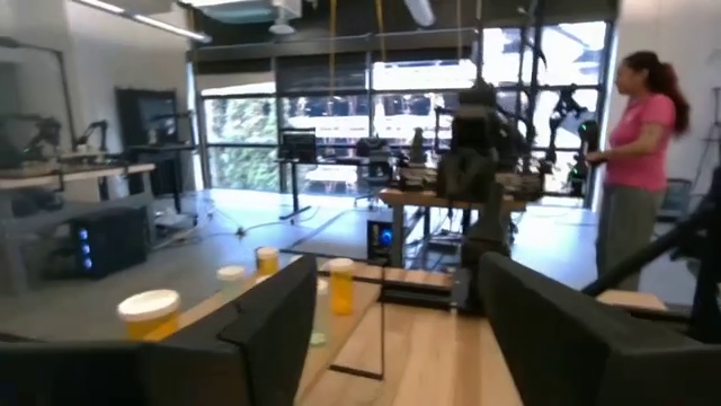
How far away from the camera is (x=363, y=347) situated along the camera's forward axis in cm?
60.6

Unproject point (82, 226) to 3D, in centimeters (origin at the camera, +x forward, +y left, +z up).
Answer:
(271.4, 211.8, -14.8)

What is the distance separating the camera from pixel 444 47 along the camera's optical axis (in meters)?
3.910

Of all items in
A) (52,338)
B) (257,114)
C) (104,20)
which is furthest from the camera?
(257,114)

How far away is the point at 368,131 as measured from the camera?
418.1 cm

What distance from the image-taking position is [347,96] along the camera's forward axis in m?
4.176

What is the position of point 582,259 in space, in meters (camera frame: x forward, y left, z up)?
(2.960, -1.788, -0.437)

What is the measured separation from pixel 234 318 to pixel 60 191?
3722 millimetres

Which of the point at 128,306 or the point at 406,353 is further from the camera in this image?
the point at 406,353

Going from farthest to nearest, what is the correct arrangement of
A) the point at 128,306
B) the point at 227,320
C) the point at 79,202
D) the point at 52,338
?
the point at 79,202 > the point at 52,338 > the point at 128,306 > the point at 227,320

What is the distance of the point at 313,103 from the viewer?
4.294 metres

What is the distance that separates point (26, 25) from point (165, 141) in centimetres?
138.6

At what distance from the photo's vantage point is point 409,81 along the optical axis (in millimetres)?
3965

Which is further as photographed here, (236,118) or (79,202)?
(236,118)

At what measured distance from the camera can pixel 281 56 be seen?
429.3 centimetres

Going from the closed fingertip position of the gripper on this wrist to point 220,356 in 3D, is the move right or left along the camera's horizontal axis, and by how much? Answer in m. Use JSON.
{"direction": "left", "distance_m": 0.031}

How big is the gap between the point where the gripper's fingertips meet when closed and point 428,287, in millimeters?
718

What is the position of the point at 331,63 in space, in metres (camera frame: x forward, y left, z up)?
(4.164, 0.372, 1.631)

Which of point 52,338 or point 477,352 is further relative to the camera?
point 52,338

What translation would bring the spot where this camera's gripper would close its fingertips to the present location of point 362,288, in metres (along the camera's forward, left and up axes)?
(0.385, 0.013, -0.092)

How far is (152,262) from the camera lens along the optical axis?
3079 millimetres

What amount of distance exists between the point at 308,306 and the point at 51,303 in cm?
312.7

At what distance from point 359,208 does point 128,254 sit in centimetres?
233.4

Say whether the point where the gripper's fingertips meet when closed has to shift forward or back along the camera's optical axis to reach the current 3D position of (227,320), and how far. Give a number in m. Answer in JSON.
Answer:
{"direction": "back", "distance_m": 0.044}

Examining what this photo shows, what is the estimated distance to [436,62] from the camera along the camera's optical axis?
3857 millimetres

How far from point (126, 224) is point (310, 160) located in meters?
1.845

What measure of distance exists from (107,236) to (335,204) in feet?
7.376
